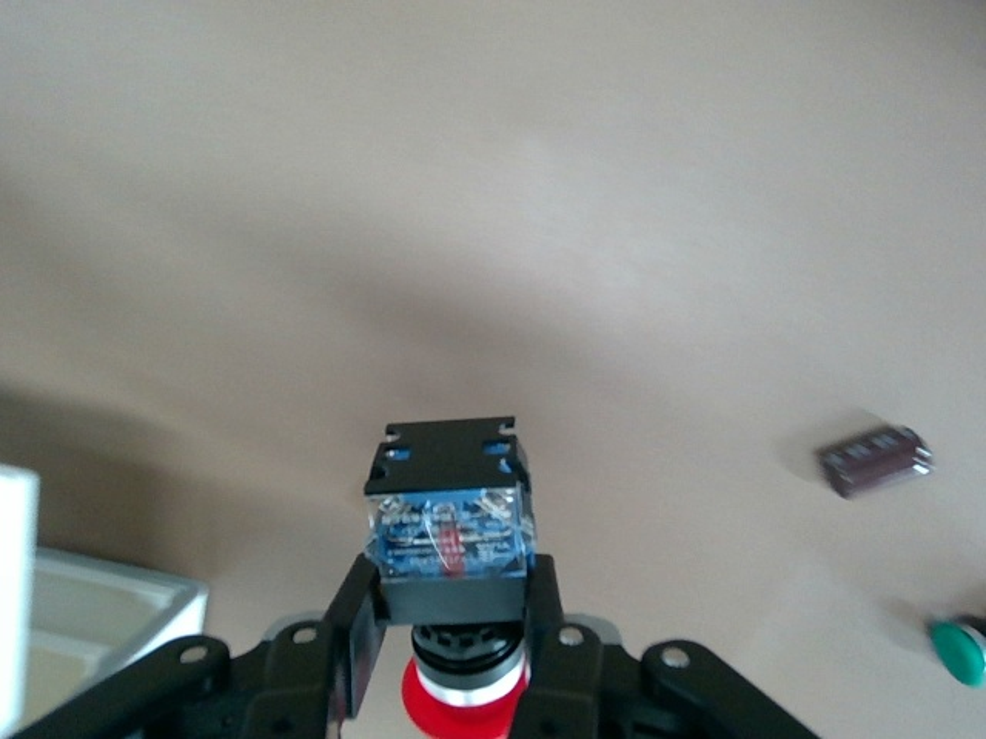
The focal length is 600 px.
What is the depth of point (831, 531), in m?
0.390
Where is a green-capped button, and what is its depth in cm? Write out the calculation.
Position in the image: (960, 650)
Edge pixels: (958, 624), (958, 679)
Size in pixels = 679 − 624 = 55 px
Actual size ≈ 3.7 cm
Depth = focal length × actual size ÷ size in pixels = 600 × 3.7 ÷ 55 = 40.4 cm
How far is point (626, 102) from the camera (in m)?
0.349
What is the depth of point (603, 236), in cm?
36.4
